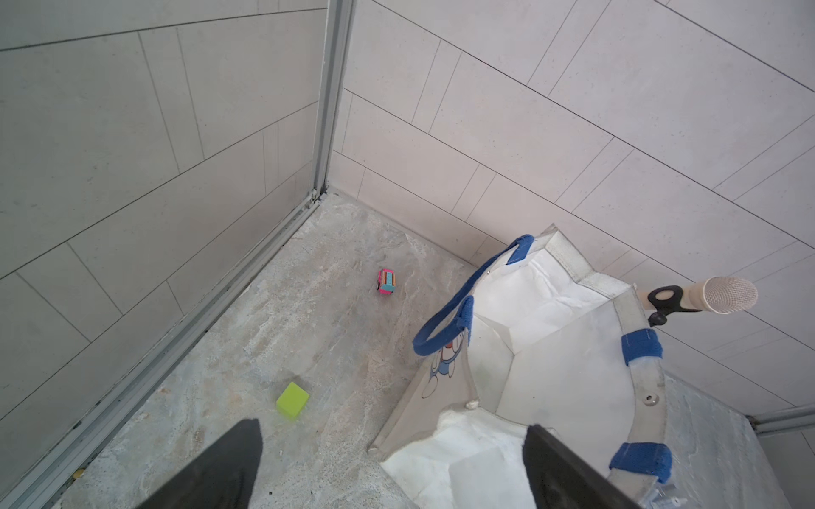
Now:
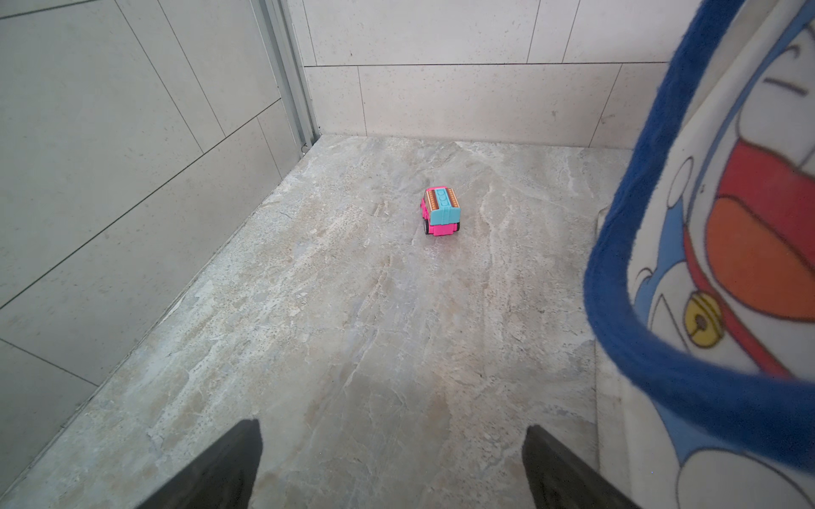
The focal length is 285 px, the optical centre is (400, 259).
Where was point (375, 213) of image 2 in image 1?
[354, 267]
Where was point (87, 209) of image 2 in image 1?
[219, 230]
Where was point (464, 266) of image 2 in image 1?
[389, 311]
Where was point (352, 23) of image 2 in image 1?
[372, 151]
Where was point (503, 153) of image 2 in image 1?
[426, 252]
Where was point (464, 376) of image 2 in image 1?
[376, 358]
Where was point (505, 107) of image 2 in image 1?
[436, 226]
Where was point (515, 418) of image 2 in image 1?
[389, 377]
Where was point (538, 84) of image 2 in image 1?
[453, 225]
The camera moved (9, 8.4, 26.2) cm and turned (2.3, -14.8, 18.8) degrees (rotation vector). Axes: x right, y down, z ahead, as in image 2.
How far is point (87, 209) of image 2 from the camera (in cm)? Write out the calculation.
Match in image 1: (219, 230)
Lens distortion: small
Corrected for the turn = (219, 230) rotated by (-2.3, 14.8, -18.8) degrees = (310, 286)
Shift in x = 310 − 87 = 223 px
Pixels from centre = 310 − 400 = -90 px
Depth = (focal length × move right − pixels from centre × move ahead) / shift = (285 × 9 − (-90) × 26.2) / 223 = (2565 − (-2358)) / 223 = 4923 / 223 = 22.1 cm
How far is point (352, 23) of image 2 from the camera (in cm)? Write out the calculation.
Match in image 1: (372, 151)
Lens distortion: small, but non-square pixels can throw off triangulation
Estimated depth ≈ 34.3 cm
